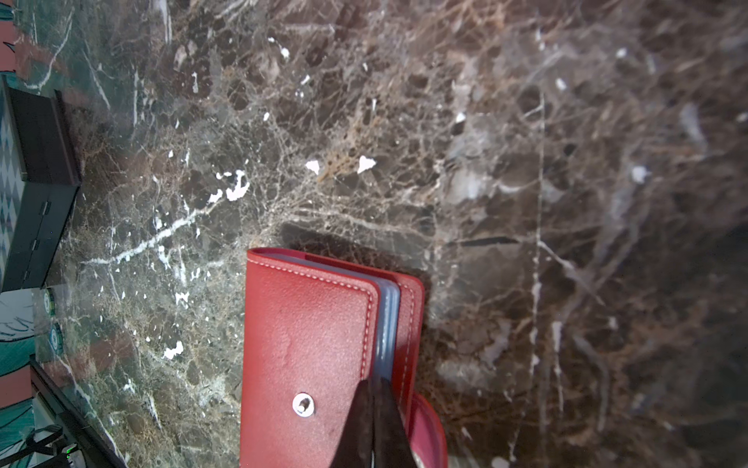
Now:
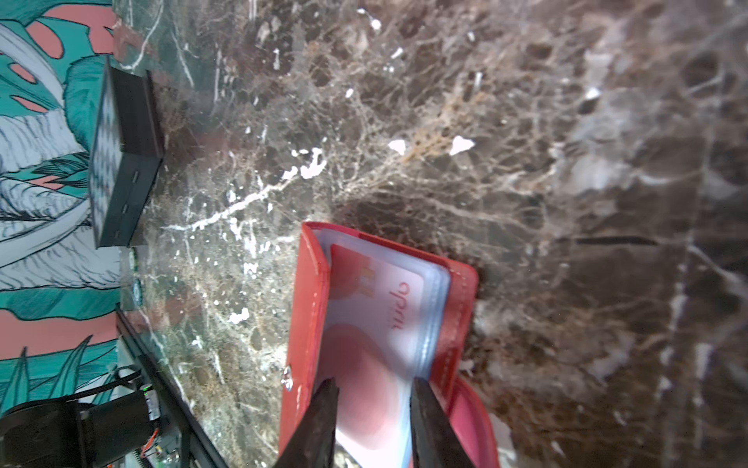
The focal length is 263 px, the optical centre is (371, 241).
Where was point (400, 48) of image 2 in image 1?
[307, 75]
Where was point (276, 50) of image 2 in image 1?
[194, 74]
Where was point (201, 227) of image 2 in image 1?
[127, 258]
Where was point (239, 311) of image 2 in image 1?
[173, 346]
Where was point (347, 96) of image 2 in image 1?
[265, 119]
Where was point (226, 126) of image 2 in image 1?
[148, 150]
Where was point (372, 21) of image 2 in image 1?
[281, 49]
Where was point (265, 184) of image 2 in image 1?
[192, 208]
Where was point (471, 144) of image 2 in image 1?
[373, 163]
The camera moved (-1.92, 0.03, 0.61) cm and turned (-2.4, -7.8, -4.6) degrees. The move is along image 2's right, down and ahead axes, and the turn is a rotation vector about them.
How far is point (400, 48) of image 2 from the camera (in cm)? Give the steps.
Same point in image 1: (307, 75)
Lens distortion: small, but non-square pixels can throw off triangulation
Depth by eye ≈ 11.3 cm
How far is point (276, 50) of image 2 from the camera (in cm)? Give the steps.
Same point in image 1: (194, 74)
Lens distortion: small, but non-square pixels can throw off triangulation
Depth by eye ≈ 16.8 cm
